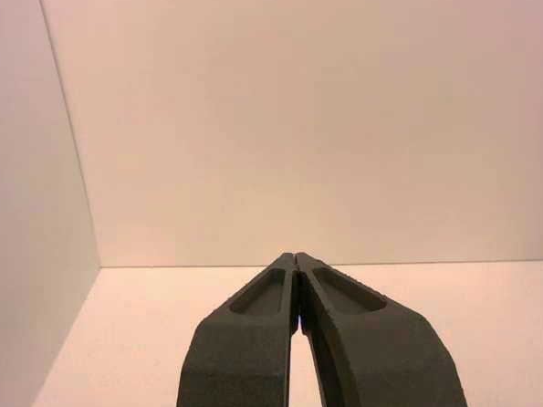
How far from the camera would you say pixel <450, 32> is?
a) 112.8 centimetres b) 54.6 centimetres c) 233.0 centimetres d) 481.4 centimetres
b) 54.6 centimetres
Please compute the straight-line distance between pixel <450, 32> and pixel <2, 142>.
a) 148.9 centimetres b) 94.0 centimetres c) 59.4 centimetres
c) 59.4 centimetres
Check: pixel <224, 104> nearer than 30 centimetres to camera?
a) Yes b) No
b) No
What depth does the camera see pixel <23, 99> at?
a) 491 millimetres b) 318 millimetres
a) 491 millimetres
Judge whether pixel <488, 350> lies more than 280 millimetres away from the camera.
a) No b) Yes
b) Yes
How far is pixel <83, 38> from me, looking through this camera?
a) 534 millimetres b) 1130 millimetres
a) 534 millimetres
